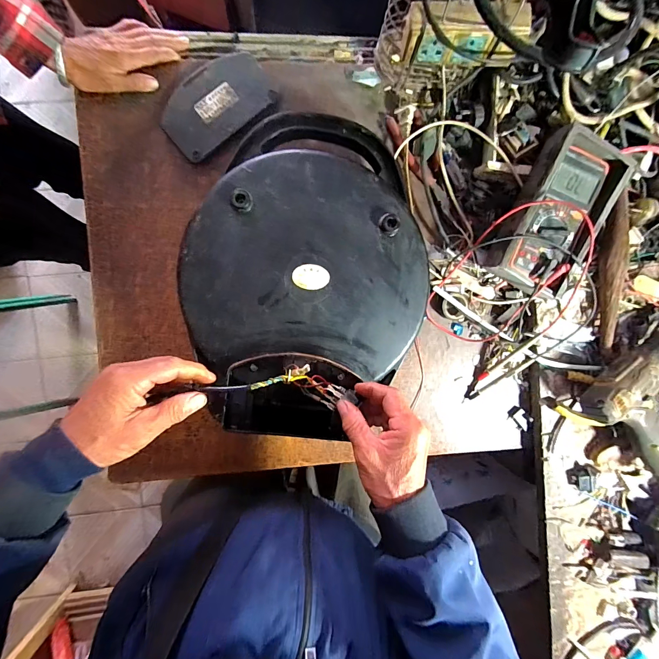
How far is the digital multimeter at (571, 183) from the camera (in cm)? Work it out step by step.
Edge pixels: (602, 139), (513, 285)
Physical span ≈ 23.9 cm
Span in the image = √((602 - 513)² + (285 - 139)²) = 171 px
Focal length ≈ 340 px
Depth = focal length · physical span / span in the image = 340 · 23.9 / 171 = 47.5 cm
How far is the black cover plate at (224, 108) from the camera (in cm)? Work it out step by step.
Edge pixels: (169, 140), (260, 66)
Physical span ≈ 16.1 cm
Span in the image = √((260 - 169)² + (140 - 66)²) = 117 px
Depth = focal length · physical span / span in the image = 340 · 16.1 / 117 = 46.8 cm
